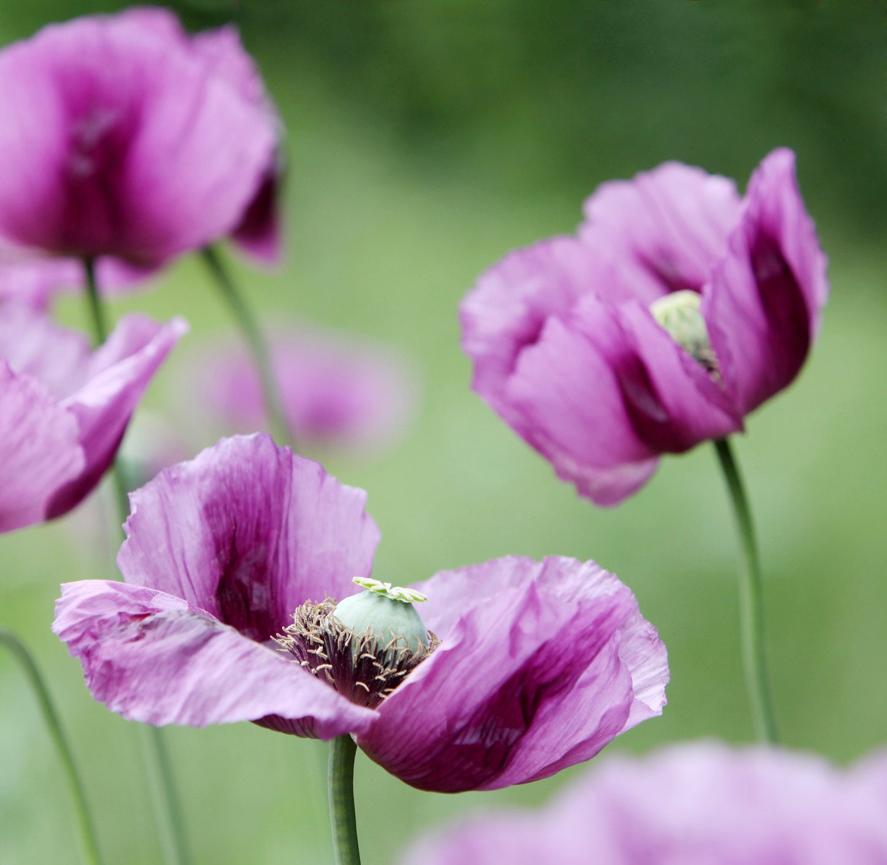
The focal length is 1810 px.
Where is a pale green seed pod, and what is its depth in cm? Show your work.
Pixel: (385, 614)
Edges: (345, 598), (428, 633)
Apparent size = √((428 - 345)² + (633 - 598)²) = 90 px
Physical size ≈ 1.5 cm
Distance from the camera = focal length × physical size / apparent size = 1810 × 1.5 / 90 = 30.2 cm
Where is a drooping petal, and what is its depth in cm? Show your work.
Pixel: (188, 663)
Edges: (58, 617), (366, 727)
Apparent size = √((366 - 58)² + (727 - 617)²) = 327 px
Physical size ≈ 5.1 cm
Distance from the camera = focal length × physical size / apparent size = 1810 × 5.1 / 327 = 28.2 cm
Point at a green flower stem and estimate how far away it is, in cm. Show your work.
Pixel: (749, 601)
Edges: (723, 438), (771, 741)
Apparent size = √((771 - 723)² + (741 - 438)²) = 307 px
Physical size ≈ 6.4 cm
Distance from the camera = focal length × physical size / apparent size = 1810 × 6.4 / 307 = 37.7 cm
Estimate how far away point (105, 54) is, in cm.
46.9
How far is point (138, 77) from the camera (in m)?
0.474
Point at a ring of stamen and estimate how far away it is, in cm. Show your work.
Pixel: (350, 655)
Edges: (285, 630), (406, 674)
Apparent size = √((406 - 285)² + (674 - 630)²) = 129 px
Physical size ≈ 2.3 cm
Distance from the camera = focal length × physical size / apparent size = 1810 × 2.3 / 129 = 32.3 cm
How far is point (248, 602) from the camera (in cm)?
33.7
